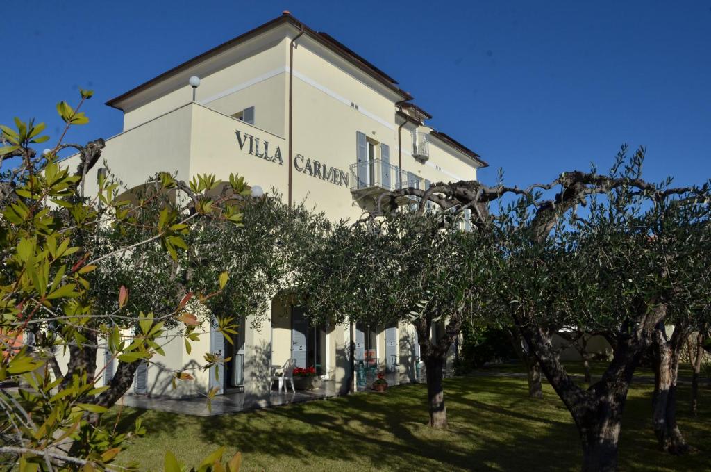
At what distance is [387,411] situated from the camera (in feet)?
41.5

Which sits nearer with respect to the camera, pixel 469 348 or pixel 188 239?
pixel 188 239

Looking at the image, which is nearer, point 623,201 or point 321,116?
point 623,201

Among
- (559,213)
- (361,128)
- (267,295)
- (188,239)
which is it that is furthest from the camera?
(361,128)

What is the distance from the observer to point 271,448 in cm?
895

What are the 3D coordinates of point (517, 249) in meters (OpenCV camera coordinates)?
(1.77, 0.14, 5.71)

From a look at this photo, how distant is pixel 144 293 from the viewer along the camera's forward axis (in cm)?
687

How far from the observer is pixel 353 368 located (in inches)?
610

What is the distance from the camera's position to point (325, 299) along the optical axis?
26.9 ft

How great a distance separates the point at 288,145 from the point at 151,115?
6.35 m

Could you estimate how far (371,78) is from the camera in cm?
1797

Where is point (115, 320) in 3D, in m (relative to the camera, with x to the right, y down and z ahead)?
(-2.90, 1.02, 6.33)

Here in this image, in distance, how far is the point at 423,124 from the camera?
72.3 feet

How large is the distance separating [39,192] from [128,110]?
59.9ft

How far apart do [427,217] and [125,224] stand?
12.5ft

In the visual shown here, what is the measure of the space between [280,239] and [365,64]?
1016 centimetres

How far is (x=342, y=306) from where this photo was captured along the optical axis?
8.48 meters

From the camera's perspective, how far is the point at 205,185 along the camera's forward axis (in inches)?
140

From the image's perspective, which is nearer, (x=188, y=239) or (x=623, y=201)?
(x=623, y=201)

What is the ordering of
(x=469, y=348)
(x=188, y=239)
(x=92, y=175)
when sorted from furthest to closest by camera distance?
(x=469, y=348) → (x=92, y=175) → (x=188, y=239)

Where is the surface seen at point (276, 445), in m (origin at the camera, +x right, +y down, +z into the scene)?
(-1.38, 3.67, 9.16)

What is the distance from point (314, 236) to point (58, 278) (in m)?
8.46

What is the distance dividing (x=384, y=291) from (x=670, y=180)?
3.70m
